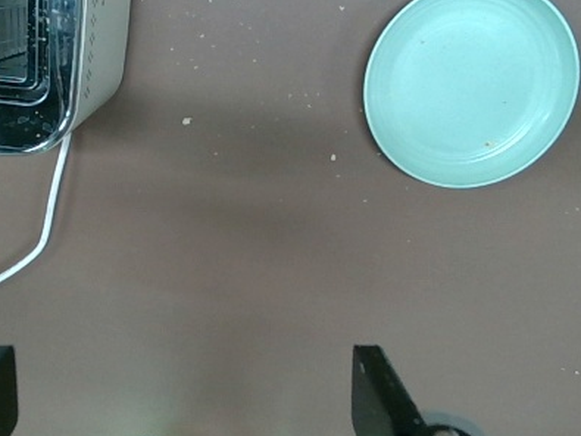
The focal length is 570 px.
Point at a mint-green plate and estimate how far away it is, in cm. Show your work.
Location: (474, 69)
Edges: (392, 162), (550, 3)
Size in the image = √((550 - 392)² + (162 - 3)²) = 224 px
Real size ≈ 20.0 cm
Depth = focal length · real size / size in the image = 570 · 20.0 / 224 = 50.9 cm
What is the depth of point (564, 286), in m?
0.607
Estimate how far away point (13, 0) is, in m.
0.405
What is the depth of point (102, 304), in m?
0.634
